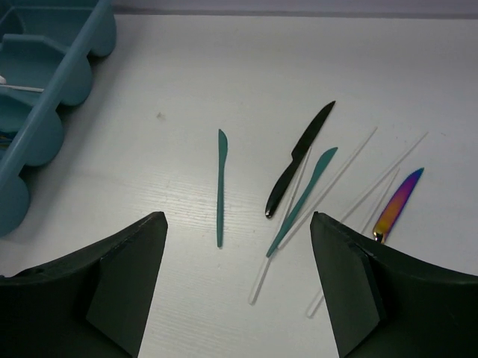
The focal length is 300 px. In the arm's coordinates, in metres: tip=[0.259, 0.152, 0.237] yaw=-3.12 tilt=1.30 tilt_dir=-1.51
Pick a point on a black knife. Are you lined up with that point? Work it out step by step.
Black knife: at (299, 158)
Spot straight below the gripper: (267, 277)
Gap right in the image ≈ 0.053 m
Gap up in the image ≈ 0.162 m
Image right, in the arm's axes = (cos(yaw), sin(yaw)) = (cos(-3.12), sin(-3.12)) = (-1.000, -0.022)
Image up, in the arm's axes = (-sin(yaw), cos(yaw)) = (0.022, -1.000)
Move = gap right × image right + gap up × image up = 0.053 × (-1.000, -0.022) + 0.162 × (0.022, -1.000) = (-0.049, -0.163) m
Goal = tip + move = (0.259, 0.152) + (-0.049, -0.163) = (0.210, -0.011) m
Distance to move = √((-0.049)² + (-0.163)²) = 0.170 m
Lined up (within 0.02 m)? 0.170 ≥ 0.02, so no
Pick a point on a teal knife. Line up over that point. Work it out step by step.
Teal knife: at (220, 186)
Spot straight below the gripper: (267, 277)
Gap right in the image ≈ -0.061 m
Gap up in the image ≈ 0.125 m
Image right, in the arm's axes = (cos(yaw), sin(yaw)) = (cos(-3.12), sin(-3.12)) = (-1.000, -0.022)
Image up, in the arm's axes = (-sin(yaw), cos(yaw)) = (0.022, -1.000)
Move = gap right × image right + gap up × image up = -0.061 × (-1.000, -0.022) + 0.125 × (0.022, -1.000) = (0.064, -0.124) m
Goal = tip + move = (0.259, 0.152) + (0.064, -0.124) = (0.323, 0.028) m
Distance to move = √(0.064² + (-0.124)²) = 0.140 m
Lined up before the move (within 0.02 m)? 0.140 ≥ 0.02, so no
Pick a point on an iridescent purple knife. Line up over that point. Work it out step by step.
Iridescent purple knife: at (398, 203)
Spot straight below the gripper: (267, 277)
Gap right in the image ≈ 0.172 m
Gap up in the image ≈ 0.085 m
Image right, in the arm's axes = (cos(yaw), sin(yaw)) = (cos(-3.12), sin(-3.12)) = (-1.000, -0.022)
Image up, in the arm's axes = (-sin(yaw), cos(yaw)) = (0.022, -1.000)
Move = gap right × image right + gap up × image up = 0.172 × (-1.000, -0.022) + 0.085 × (0.022, -1.000) = (-0.170, -0.089) m
Goal = tip + move = (0.259, 0.152) + (-0.170, -0.089) = (0.089, 0.063) m
Distance to move = √((-0.170)² + (-0.089)²) = 0.192 m
Lined up before the move (within 0.02 m)? 0.192 ≥ 0.02, so no
